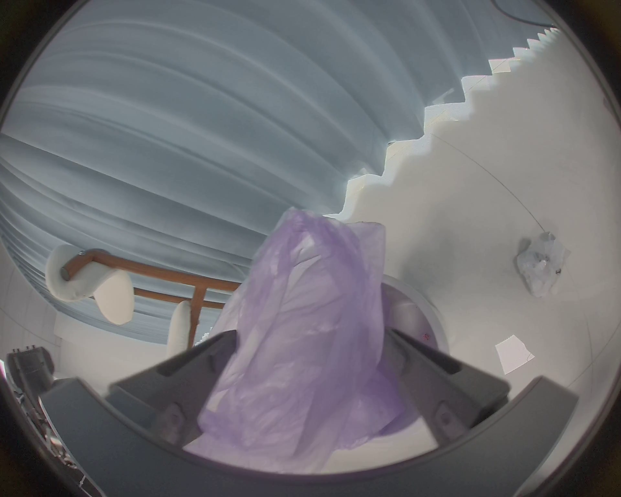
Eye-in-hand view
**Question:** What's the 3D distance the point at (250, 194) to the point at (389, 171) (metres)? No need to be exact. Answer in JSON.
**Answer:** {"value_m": 0.45}

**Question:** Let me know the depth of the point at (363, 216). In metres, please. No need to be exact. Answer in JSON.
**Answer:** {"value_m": 0.53}

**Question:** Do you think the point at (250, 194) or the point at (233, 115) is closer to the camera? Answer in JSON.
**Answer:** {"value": "point at (233, 115)"}

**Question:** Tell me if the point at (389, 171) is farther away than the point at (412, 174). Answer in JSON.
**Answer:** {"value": true}

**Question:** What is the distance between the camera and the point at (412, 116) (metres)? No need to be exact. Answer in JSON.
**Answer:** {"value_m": 0.36}

